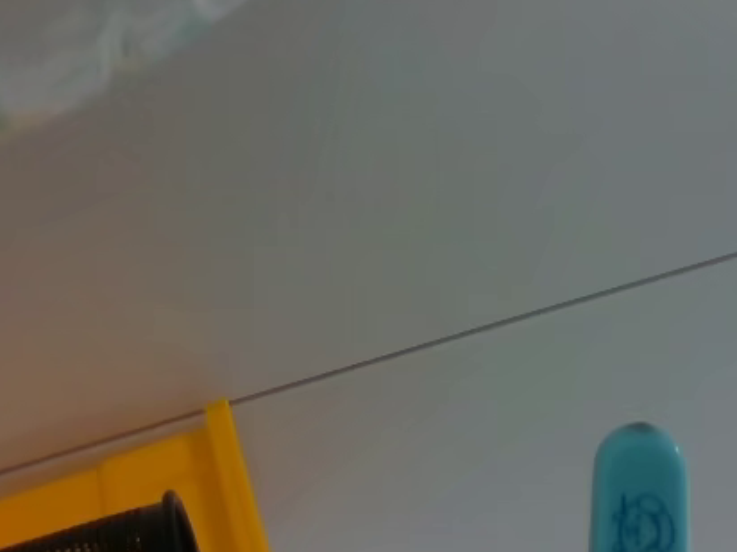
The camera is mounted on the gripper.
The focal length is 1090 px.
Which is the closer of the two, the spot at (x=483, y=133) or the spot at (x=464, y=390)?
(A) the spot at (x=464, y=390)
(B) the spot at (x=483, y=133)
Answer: (B) the spot at (x=483, y=133)
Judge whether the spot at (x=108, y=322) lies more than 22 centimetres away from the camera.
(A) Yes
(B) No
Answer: (A) Yes
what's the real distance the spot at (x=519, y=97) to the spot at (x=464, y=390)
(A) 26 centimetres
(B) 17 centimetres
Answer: (B) 17 centimetres
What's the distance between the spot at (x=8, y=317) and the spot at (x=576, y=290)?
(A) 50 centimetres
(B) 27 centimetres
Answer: (B) 27 centimetres
